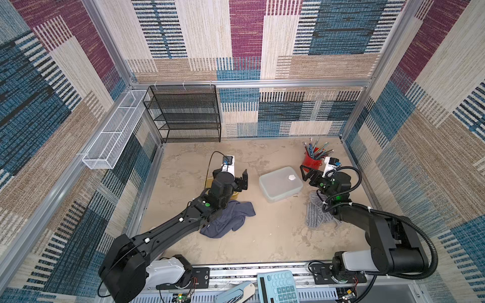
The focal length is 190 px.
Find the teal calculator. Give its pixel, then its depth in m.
(272, 285), 0.715 m
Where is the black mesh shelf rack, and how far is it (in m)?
(178, 113), 1.113 m
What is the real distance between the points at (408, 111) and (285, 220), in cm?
67.8
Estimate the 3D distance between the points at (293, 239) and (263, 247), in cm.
13.7
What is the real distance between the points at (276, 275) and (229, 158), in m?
0.487
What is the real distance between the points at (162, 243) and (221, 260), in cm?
41.3
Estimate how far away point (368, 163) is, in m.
1.035
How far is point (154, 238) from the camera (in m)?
0.455
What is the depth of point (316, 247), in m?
0.823
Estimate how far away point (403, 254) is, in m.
0.436
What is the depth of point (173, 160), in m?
1.130
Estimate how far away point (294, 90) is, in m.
1.021
